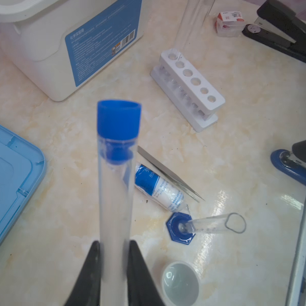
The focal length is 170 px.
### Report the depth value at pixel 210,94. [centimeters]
about 31.6 cm

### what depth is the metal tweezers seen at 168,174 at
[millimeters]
about 293 mm

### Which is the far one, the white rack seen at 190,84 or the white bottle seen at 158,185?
the white rack

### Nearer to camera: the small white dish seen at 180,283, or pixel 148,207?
the small white dish seen at 180,283

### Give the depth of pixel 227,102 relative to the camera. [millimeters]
about 384 mm

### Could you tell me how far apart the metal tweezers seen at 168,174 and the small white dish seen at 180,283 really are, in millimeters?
about 138 mm

